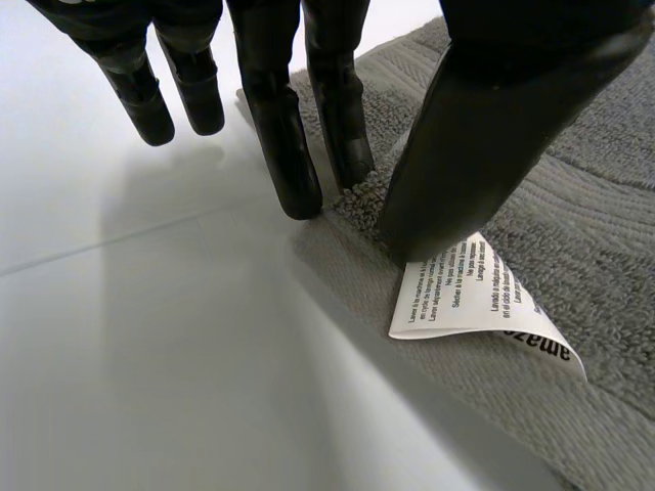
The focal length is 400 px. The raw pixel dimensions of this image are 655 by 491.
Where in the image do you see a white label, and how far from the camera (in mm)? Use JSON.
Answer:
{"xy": [471, 297], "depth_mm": 118}

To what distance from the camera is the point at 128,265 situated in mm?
142

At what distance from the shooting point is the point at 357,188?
15.9 cm

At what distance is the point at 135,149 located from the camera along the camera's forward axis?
0.614 feet

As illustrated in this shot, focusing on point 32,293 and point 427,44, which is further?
point 427,44

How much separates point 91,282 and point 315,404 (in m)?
0.090

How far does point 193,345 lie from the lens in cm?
12.1

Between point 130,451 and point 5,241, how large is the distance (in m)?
0.105

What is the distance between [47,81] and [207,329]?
0.213 meters

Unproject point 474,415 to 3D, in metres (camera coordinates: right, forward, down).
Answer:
(0.039, 0.107, 0.045)

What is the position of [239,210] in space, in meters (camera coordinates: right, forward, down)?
(-0.035, 0.157, -0.015)

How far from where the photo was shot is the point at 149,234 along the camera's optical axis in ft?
0.498

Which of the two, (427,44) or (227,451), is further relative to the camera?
(427,44)

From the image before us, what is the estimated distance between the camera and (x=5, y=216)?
0.164m

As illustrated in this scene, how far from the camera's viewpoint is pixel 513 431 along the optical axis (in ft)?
0.339

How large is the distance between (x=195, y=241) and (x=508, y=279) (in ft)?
0.354

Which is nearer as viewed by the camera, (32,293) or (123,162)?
(32,293)

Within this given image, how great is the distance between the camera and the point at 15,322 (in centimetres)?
13.0
